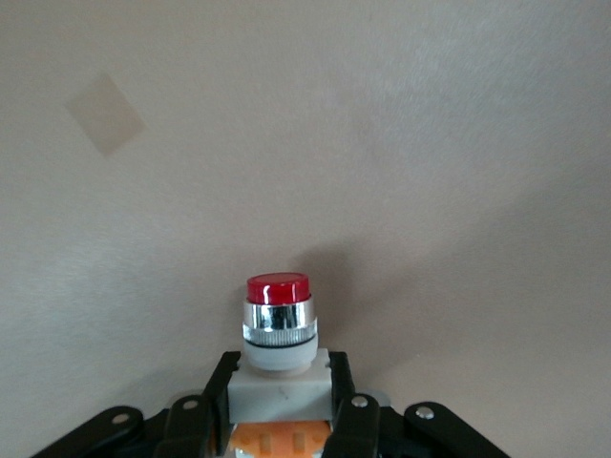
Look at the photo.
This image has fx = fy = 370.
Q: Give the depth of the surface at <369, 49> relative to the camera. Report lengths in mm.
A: 154
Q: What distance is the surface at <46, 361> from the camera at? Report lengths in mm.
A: 169
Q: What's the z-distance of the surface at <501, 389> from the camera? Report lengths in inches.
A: 6.5
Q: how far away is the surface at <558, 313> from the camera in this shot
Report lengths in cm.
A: 16.3
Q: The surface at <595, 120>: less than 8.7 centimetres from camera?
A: No
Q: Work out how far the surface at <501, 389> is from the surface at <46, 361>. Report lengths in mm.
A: 209
